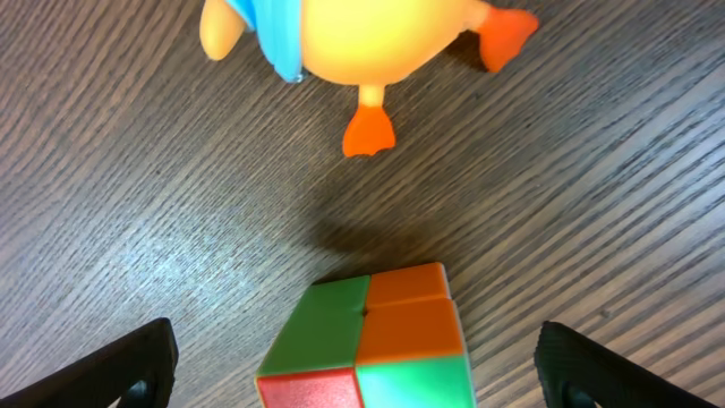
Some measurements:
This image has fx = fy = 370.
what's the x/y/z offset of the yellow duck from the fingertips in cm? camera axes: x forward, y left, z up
(-1.7, -0.1, 6.9)
